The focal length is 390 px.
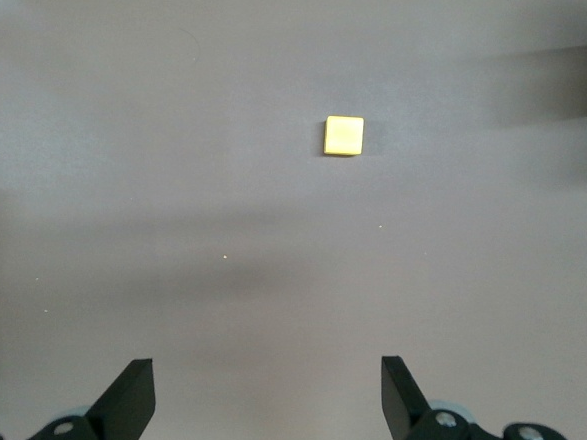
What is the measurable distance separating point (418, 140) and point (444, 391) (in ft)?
1.336

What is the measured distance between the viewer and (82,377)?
650 mm

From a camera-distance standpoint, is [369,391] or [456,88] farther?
[369,391]

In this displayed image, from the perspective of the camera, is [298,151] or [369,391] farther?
[369,391]

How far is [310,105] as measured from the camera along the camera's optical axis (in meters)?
0.571

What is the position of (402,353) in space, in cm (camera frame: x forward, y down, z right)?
(62.0, 21.6, 17.6)

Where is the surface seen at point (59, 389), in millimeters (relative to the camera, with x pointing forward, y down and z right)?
(655, 291, -401)

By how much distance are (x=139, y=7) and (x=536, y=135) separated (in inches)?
23.96

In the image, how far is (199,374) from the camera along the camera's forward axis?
64.0 cm

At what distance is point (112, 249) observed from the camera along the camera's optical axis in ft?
2.018

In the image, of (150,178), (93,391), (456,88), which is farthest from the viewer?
(93,391)

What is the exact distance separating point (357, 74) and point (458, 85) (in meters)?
0.147

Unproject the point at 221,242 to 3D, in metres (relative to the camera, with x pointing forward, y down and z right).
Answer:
(0.606, 0.035, -0.113)

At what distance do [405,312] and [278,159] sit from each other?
0.311 metres

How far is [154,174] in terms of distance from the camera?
23.42 inches

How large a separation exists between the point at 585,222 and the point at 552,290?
4.48 inches

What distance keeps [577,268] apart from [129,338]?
0.721 metres

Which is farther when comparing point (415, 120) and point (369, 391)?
point (369, 391)

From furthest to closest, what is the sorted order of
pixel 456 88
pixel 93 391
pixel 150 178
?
1. pixel 93 391
2. pixel 150 178
3. pixel 456 88

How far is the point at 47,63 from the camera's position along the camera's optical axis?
577 mm

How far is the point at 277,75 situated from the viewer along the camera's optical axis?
56.7 cm

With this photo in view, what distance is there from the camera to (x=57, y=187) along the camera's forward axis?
604 mm

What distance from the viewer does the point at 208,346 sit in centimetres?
63.2
